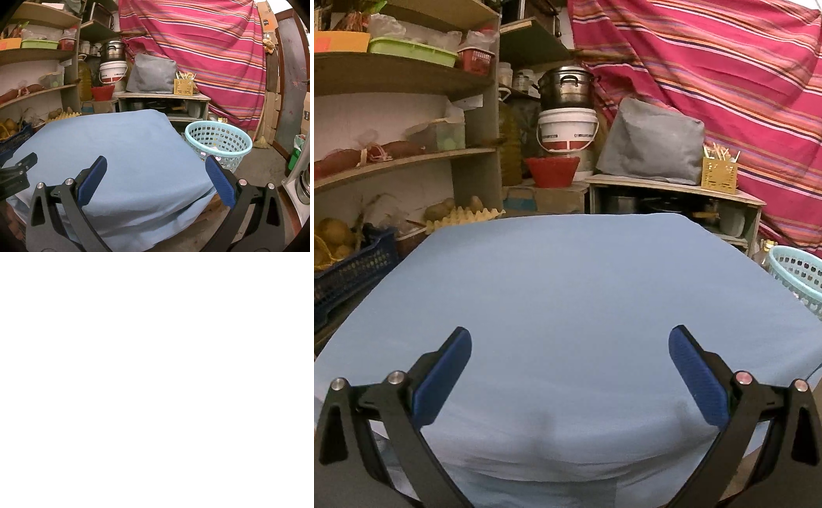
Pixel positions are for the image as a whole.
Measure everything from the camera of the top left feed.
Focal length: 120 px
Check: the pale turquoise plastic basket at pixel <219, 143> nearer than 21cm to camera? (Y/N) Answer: N
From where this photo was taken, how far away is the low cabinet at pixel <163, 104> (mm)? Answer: ~1046mm
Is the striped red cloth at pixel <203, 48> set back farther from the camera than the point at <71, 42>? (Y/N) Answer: Y
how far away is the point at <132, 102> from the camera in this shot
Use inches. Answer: ~42.2in
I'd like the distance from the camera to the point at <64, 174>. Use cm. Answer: ~20.9cm
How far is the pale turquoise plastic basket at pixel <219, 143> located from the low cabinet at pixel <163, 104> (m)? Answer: ~0.660m
